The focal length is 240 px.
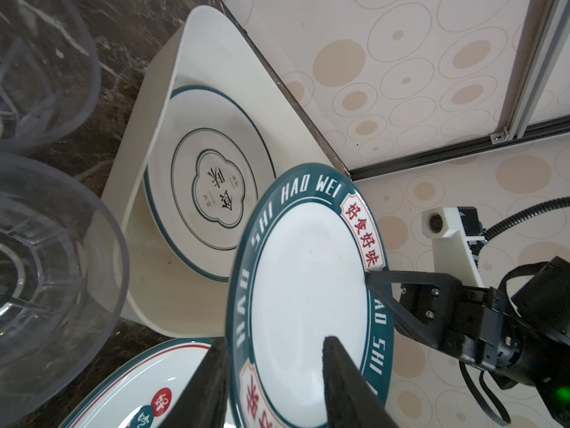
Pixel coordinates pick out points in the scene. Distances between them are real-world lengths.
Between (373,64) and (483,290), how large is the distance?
1.457 ft

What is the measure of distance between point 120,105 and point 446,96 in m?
0.66

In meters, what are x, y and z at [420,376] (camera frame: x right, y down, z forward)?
(0.365, 0.412, 0.665)

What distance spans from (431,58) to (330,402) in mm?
599

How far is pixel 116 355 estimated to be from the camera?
6.95 inches

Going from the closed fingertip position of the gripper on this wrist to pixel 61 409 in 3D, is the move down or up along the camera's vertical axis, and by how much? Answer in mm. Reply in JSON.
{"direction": "down", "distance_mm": 66}

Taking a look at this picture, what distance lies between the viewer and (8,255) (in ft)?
0.44

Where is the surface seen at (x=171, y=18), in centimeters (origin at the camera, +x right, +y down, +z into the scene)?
(-12.7, -20.3, 26.0)

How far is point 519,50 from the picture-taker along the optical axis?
47.1 cm

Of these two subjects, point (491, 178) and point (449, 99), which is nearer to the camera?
point (449, 99)

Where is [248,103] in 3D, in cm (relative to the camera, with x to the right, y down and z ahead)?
(-4.6, -12.8, 29.6)

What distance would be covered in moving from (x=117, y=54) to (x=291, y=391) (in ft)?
0.94

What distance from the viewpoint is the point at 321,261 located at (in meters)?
0.20

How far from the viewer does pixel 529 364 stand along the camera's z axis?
0.24 m

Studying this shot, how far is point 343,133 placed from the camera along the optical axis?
702 mm

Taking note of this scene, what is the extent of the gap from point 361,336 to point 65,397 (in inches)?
8.98

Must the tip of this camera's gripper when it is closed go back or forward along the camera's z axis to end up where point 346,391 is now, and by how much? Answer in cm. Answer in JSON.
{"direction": "back", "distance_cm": 2.7}

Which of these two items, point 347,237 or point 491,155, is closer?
point 347,237

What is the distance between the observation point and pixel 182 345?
0.654ft

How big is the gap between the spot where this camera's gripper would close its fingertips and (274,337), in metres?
0.06

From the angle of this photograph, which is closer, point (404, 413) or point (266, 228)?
point (266, 228)

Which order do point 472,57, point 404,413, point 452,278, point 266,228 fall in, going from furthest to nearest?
point 404,413 → point 472,57 → point 452,278 → point 266,228

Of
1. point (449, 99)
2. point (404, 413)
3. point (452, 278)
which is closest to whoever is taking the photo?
point (452, 278)

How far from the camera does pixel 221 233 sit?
0.870ft

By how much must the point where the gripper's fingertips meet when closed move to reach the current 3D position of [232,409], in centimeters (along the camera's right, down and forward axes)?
(-1.8, 2.9, 0.9)

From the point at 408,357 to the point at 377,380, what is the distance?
0.59m

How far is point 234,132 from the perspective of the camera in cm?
29.9
